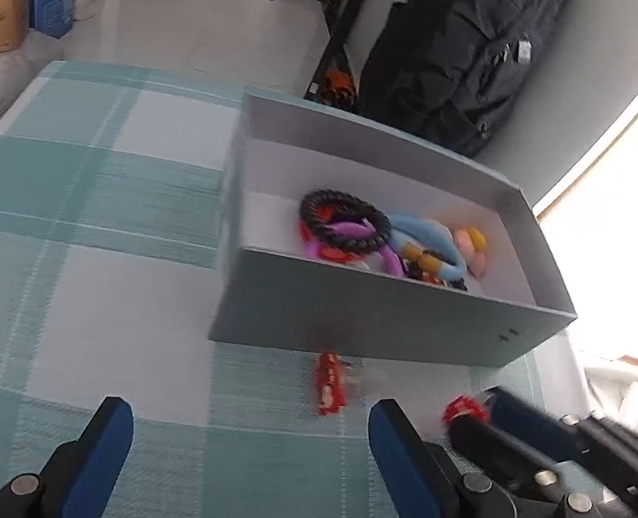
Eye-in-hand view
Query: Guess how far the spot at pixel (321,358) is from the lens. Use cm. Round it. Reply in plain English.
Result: Estimated at 16 cm.
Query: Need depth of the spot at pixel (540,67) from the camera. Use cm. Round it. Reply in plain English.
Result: Its depth is about 44 cm.
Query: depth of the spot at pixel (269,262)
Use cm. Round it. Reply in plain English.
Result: Its depth is about 12 cm.
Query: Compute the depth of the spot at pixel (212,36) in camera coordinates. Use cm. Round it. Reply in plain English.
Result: That's 125 cm.
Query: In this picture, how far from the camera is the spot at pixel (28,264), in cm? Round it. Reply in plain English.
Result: About 14 cm from the camera.
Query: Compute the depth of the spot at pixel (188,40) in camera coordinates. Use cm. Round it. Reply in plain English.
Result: Roughly 117 cm from the viewpoint.
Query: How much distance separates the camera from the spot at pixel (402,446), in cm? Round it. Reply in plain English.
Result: Roughly 9 cm from the viewpoint.
